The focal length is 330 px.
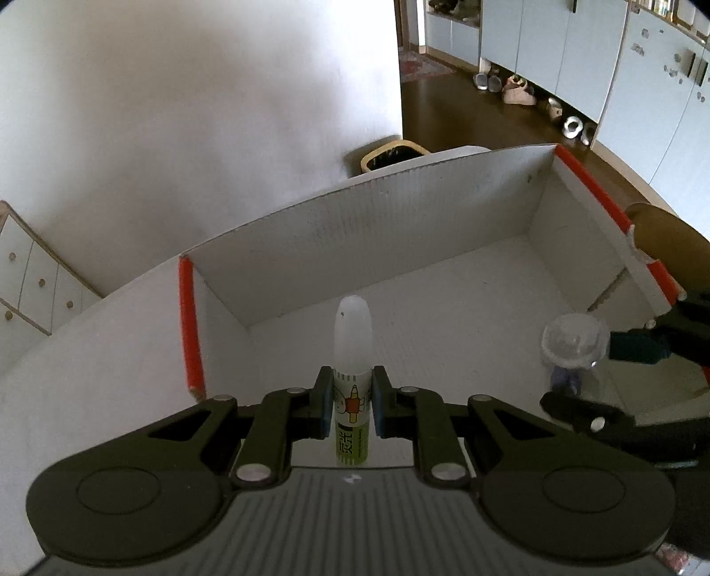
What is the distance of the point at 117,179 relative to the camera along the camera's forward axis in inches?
27.58

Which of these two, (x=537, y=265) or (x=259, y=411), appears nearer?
(x=259, y=411)

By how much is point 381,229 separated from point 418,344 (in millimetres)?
85

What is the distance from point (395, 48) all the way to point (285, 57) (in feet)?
1.116

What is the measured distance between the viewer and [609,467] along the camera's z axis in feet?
0.150

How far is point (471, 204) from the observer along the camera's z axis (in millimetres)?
200

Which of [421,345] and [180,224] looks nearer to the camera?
[421,345]

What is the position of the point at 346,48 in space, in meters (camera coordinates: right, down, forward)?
(-0.014, -0.679, 0.732)

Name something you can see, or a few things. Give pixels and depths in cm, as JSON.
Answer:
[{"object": "bin", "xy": [391, 155], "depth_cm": 103.4}, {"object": "open box", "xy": [399, 221], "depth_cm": 19.4}, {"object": "pale worktop", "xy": [89, 354], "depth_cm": 26.0}, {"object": "glue stick", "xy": [352, 354], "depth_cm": 12.0}]

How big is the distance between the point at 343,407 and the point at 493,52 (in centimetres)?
228.1

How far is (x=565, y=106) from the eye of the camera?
1.353 meters

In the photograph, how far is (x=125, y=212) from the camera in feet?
2.582

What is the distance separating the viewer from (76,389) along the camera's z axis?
9.53 inches

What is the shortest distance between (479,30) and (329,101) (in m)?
1.539

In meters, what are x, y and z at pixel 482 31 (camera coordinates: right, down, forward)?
(0.818, -1.656, 1.471)

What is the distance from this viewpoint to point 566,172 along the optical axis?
175mm

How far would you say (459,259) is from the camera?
9.83 inches

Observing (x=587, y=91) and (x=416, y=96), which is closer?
(x=587, y=91)
